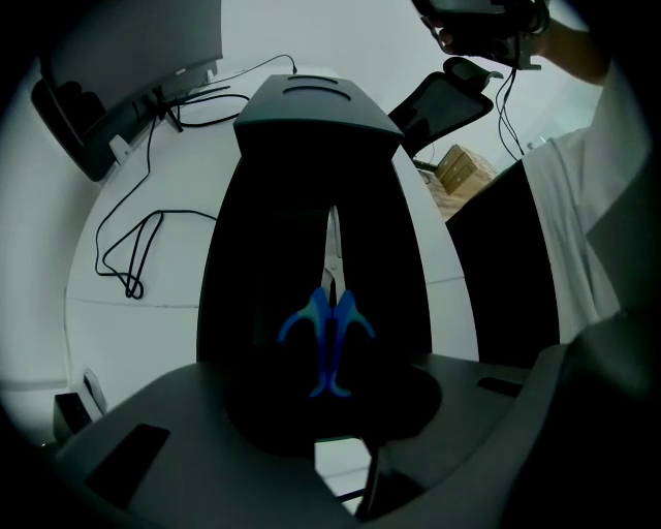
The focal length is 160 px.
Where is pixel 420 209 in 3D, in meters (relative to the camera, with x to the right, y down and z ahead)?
(0.117, -0.068, 0.178)

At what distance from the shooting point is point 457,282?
0.488 ft

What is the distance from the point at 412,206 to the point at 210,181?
24.9 centimetres

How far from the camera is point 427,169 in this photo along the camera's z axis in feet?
4.531

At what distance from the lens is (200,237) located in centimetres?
12.3

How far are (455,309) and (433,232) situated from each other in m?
0.092

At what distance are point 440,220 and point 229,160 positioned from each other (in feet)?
0.941

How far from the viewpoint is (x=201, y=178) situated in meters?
0.145

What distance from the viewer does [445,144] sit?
109.4 centimetres

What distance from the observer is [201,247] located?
0.120 meters

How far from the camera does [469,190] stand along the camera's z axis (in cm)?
120.6

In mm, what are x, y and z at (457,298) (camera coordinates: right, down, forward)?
(140, 40, 142)

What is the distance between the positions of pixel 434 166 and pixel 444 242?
1.827m

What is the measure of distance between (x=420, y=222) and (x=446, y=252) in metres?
0.048

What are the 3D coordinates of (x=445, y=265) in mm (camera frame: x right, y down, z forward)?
(131, 4, 154)

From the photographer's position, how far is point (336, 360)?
0.098 meters

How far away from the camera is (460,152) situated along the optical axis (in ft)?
3.411
